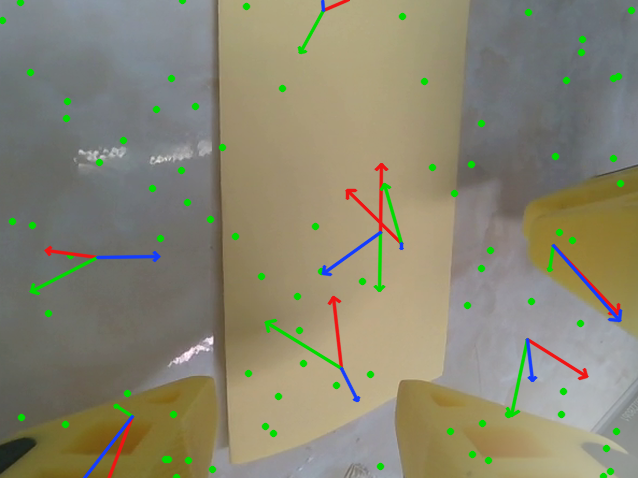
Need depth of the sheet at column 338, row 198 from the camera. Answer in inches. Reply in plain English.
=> I'd say 5.0 inches.
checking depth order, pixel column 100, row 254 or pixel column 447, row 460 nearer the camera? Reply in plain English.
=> Pixel column 447, row 460.
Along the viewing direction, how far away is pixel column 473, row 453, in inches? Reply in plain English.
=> Looks like 2.4 inches.
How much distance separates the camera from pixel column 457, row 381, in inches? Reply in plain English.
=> Its depth is about 7.2 inches.
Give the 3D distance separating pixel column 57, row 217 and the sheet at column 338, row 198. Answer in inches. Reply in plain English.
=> approx 2.9 inches
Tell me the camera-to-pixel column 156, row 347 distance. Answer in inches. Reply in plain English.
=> Roughly 3.9 inches.
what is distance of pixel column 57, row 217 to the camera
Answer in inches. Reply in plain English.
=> Its depth is about 3.3 inches.
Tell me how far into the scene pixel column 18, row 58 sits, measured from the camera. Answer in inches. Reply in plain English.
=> Somewhere near 3.0 inches.
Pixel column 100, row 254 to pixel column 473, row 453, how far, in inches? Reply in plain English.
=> Close to 3.2 inches.
